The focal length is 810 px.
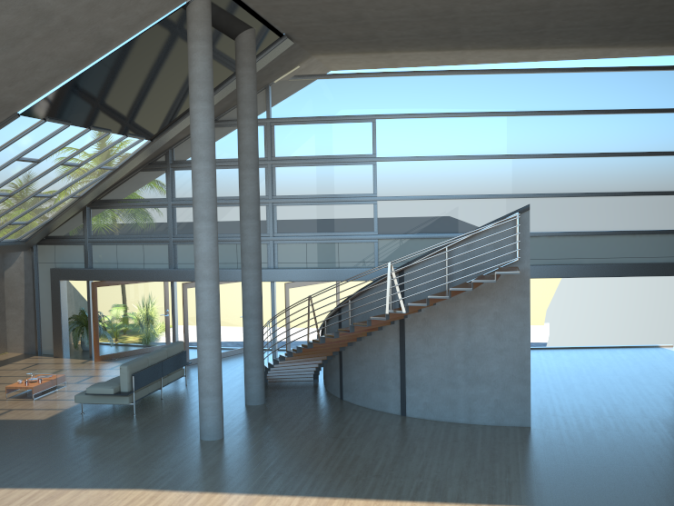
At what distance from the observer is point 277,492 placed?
10.3 metres

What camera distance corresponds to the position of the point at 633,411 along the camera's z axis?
13936 mm

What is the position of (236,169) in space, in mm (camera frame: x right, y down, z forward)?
(-2359, -1966, 19051)

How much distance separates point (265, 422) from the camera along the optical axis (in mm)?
13762

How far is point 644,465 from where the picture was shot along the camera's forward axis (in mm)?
10989

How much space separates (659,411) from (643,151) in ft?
22.5

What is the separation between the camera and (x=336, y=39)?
16679 millimetres

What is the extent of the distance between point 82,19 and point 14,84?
165 cm

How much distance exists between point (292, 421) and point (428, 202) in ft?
22.1

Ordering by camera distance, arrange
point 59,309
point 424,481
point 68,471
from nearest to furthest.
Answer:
point 424,481, point 68,471, point 59,309

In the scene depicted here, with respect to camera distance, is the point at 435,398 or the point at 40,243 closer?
the point at 435,398

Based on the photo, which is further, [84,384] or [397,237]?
[397,237]

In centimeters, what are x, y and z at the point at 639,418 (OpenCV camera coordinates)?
(510, 279, 1345)

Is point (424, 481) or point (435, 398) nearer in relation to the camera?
point (424, 481)

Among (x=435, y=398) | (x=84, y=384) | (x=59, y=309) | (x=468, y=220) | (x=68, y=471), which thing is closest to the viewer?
(x=68, y=471)

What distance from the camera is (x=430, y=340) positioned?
13.6 metres

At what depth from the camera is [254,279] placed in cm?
1493

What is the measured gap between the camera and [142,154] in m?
18.4

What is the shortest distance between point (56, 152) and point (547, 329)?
14.6 meters

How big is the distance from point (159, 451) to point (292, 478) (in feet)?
8.22

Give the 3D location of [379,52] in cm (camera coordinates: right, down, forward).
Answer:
(95, -449, 1807)

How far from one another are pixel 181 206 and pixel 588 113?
9.73m

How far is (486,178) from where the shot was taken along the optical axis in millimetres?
18327
